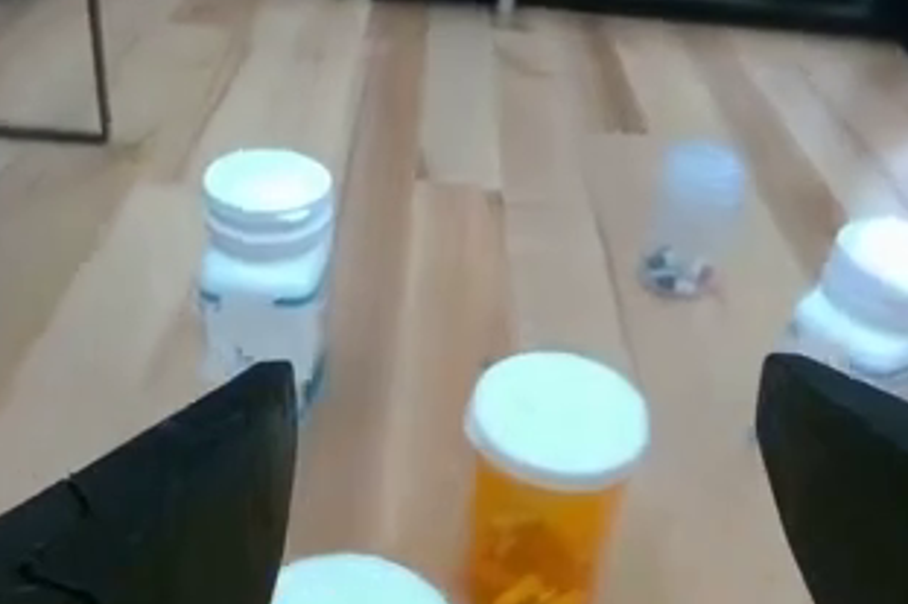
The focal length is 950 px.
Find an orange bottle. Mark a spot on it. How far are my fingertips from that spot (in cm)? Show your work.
Where the fingertips would meet: at (526, 403), depth ~ 11.0 cm
Orange bottle: at (547, 485), depth ~ 22.2 cm
Ahead = object depth - fingertip depth = 22.2 - 11.0 = 11.2 cm
Right of the fingertips ~ 1.5 cm
Down from the fingertips ~ 3.9 cm
Straight-line distance = sqrt(ahead**2 + right**2 + down**2) = sqrt(11.2**2 + 1.5**2 + 3.9**2) = 12.0 cm
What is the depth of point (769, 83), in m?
0.630
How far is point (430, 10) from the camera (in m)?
0.694
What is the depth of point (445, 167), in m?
0.484
